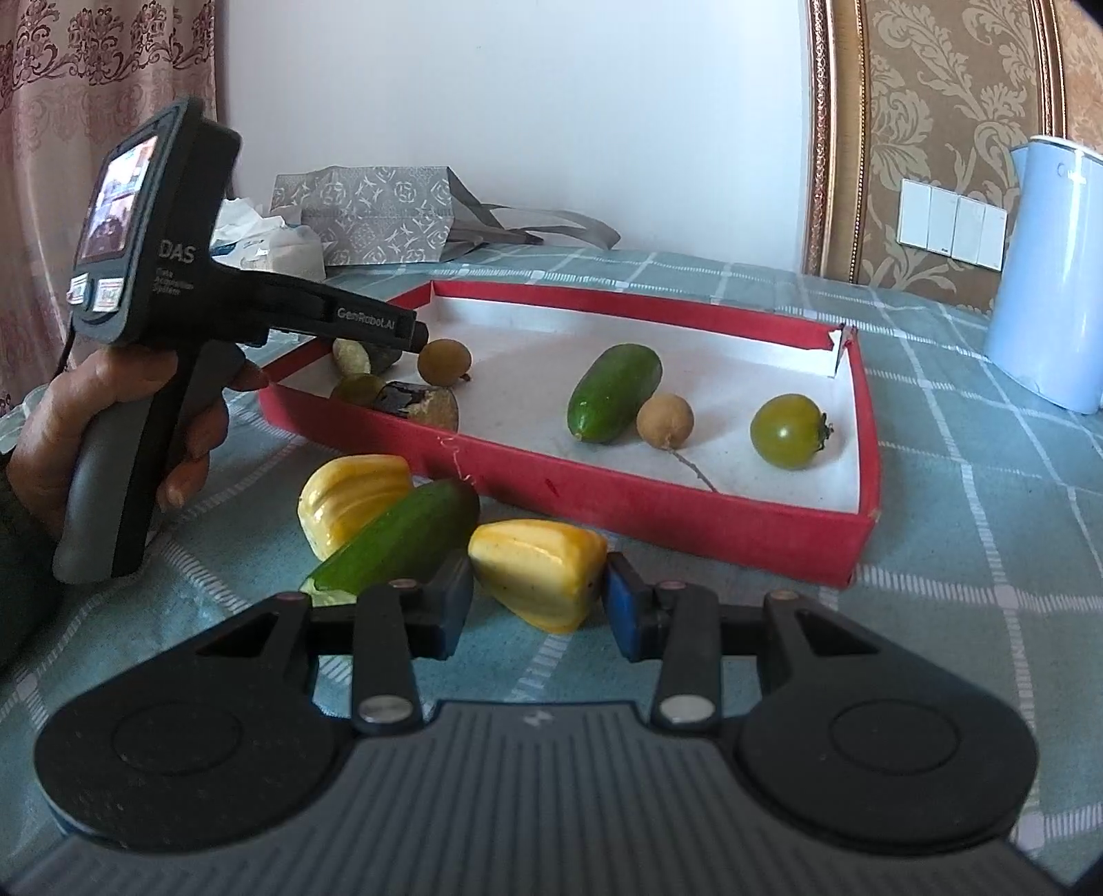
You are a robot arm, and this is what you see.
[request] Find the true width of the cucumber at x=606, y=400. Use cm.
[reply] About 3.2 cm
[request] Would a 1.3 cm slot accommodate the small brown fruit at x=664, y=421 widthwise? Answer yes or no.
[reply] No
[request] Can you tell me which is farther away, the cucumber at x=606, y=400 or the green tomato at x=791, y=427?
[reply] The cucumber
